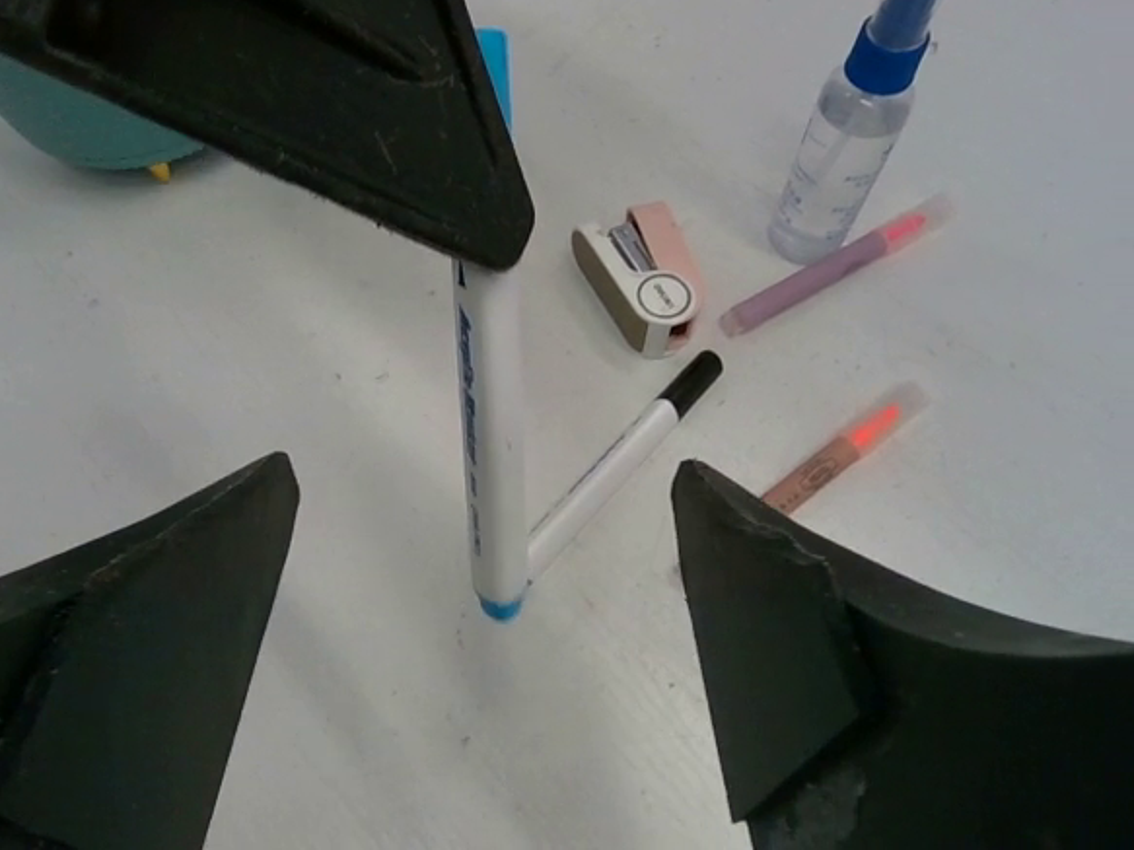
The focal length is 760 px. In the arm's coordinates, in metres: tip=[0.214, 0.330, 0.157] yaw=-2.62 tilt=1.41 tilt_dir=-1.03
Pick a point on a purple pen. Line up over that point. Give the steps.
Purple pen: at (835, 267)
Spot straight below the gripper: (487, 502)
Offset right in the image ≈ 0.133 m
Offset up in the image ≈ 0.149 m
Image right, in the arm's axes = (cos(yaw), sin(yaw)) = (cos(-2.62), sin(-2.62)) = (-0.867, -0.498)
Image up, in the arm's axes = (-sin(yaw), cos(yaw)) = (0.498, -0.867)
Move = offset right * image right + offset up * image up = 0.133 * (-0.867, -0.498) + 0.149 * (0.498, -0.867) = (-0.041, -0.195) m
New position = tip + move = (0.214, 0.330) + (-0.041, -0.195) = (0.173, 0.135) m
Length of the move = sqrt((-0.041)^2 + (-0.195)^2) = 0.199 m
Lined up before the move (within 0.02 m)? 0.199 >= 0.02, so no
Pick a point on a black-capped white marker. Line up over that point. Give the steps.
Black-capped white marker: at (621, 461)
Spot straight below the gripper: (487, 502)
Offset right in the image ≈ 0.037 m
Offset up in the image ≈ 0.063 m
Image right, in the arm's axes = (cos(yaw), sin(yaw)) = (cos(-2.62), sin(-2.62)) = (-0.867, -0.498)
Image up, in the arm's axes = (-sin(yaw), cos(yaw)) = (0.498, -0.867)
Move = offset right * image right + offset up * image up = 0.037 * (-0.867, -0.498) + 0.063 * (0.498, -0.867) = (-0.001, -0.073) m
New position = tip + move = (0.214, 0.330) + (-0.001, -0.073) = (0.213, 0.257) m
Length of the move = sqrt((-0.001)^2 + (-0.073)^2) = 0.073 m
Lined up before the move (within 0.02 m)? 0.073 >= 0.02, so no
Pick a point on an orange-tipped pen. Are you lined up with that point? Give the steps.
Orange-tipped pen: at (845, 442)
Spot straight below the gripper: (487, 502)
Offset right in the image ≈ 0.122 m
Offset up in the image ≈ 0.067 m
Image right, in the arm's axes = (cos(yaw), sin(yaw)) = (cos(-2.62), sin(-2.62)) = (-0.867, -0.498)
Image up, in the arm's axes = (-sin(yaw), cos(yaw)) = (0.498, -0.867)
Move = offset right * image right + offset up * image up = 0.122 * (-0.867, -0.498) + 0.067 * (0.498, -0.867) = (-0.072, -0.119) m
New position = tip + move = (0.214, 0.330) + (-0.072, -0.119) = (0.142, 0.211) m
Length of the move = sqrt((-0.072)^2 + (-0.119)^2) = 0.139 m
Lined up (within 0.02 m)? 0.139 >= 0.02, so no
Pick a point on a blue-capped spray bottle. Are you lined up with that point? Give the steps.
Blue-capped spray bottle: at (858, 111)
Spot straight below the gripper: (487, 502)
Offset right in the image ≈ 0.121 m
Offset up in the image ≈ 0.156 m
Image right, in the arm's axes = (cos(yaw), sin(yaw)) = (cos(-2.62), sin(-2.62)) = (-0.867, -0.498)
Image up, in the arm's axes = (-sin(yaw), cos(yaw)) = (0.498, -0.867)
Move = offset right * image right + offset up * image up = 0.121 * (-0.867, -0.498) + 0.156 * (0.498, -0.867) = (-0.027, -0.196) m
New position = tip + move = (0.214, 0.330) + (-0.027, -0.196) = (0.187, 0.134) m
Length of the move = sqrt((-0.027)^2 + (-0.196)^2) = 0.198 m
Lined up (within 0.02 m)? 0.198 >= 0.02, so no
